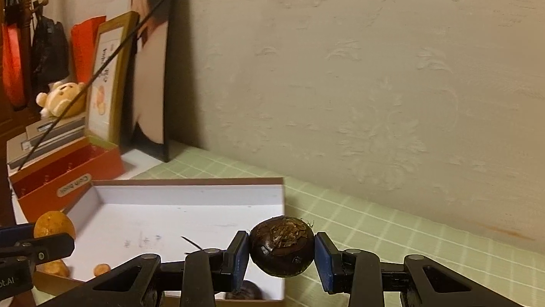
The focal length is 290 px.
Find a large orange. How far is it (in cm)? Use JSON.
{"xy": [53, 222], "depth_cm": 17.1}
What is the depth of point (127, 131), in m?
0.649
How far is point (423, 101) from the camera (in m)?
0.338
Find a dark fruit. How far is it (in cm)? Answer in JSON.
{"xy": [281, 241], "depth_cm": 13.0}
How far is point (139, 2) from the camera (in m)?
0.532
